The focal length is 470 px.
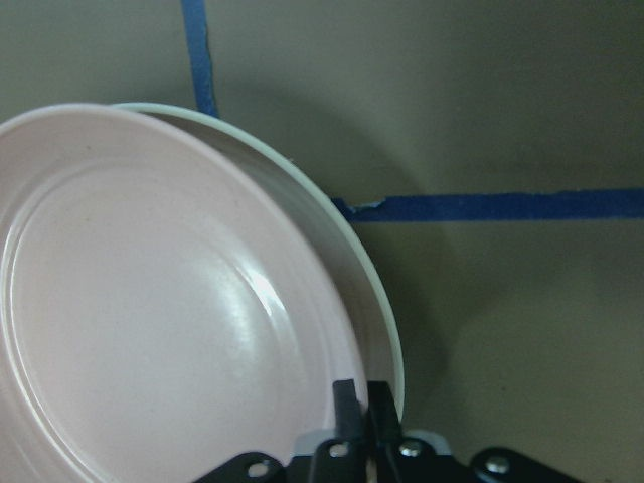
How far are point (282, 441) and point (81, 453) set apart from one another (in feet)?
0.361

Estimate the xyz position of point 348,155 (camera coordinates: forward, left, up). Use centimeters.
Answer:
(17.9, -0.9, 3.4)

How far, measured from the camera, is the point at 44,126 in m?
0.167

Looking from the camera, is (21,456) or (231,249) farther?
(21,456)

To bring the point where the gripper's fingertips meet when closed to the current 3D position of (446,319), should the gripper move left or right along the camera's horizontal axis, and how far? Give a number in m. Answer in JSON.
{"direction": "right", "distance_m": 0.036}

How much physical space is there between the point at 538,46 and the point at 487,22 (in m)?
0.018

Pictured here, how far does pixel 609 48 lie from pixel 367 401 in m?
0.133

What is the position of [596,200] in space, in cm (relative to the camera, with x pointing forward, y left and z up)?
(15.7, -9.1, 1.4)

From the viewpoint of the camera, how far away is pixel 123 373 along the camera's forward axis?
0.659ft

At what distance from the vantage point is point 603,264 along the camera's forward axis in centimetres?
16.1

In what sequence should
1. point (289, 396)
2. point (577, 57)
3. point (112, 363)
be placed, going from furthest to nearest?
point (112, 363) > point (289, 396) > point (577, 57)

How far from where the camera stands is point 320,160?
0.182 meters

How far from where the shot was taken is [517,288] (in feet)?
0.566

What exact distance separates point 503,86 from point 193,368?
6.09 inches

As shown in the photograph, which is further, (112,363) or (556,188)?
(112,363)

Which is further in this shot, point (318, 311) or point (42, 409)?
point (42, 409)

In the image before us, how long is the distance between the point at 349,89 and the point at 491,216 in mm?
70

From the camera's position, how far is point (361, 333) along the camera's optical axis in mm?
178

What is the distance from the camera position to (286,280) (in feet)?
0.534

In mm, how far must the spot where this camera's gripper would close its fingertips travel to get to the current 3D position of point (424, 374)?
44

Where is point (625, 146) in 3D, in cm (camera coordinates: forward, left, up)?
(15.0, -9.7, 3.1)

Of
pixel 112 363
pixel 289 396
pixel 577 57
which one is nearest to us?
pixel 577 57

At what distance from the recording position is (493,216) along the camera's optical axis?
6.63 inches

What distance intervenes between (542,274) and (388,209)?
60 mm

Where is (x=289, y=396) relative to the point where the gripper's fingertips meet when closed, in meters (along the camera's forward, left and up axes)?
(0.011, 0.025, 0.001)

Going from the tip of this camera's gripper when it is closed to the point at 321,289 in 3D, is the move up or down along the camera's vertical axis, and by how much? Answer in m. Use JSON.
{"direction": "up", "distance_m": 0.043}

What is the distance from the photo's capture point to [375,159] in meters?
0.176
